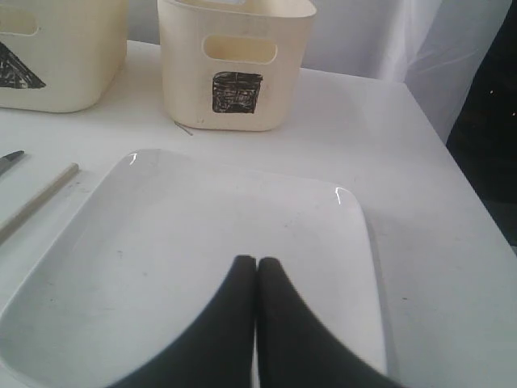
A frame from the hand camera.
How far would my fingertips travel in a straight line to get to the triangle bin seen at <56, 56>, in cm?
40.8cm
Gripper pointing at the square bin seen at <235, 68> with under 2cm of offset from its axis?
no
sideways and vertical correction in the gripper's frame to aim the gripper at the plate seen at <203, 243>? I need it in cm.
4.3cm to the left, 9.9cm down
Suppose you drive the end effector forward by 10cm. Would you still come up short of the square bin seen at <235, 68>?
yes
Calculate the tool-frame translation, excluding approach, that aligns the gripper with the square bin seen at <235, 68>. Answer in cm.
2.0cm to the left, 3.2cm up
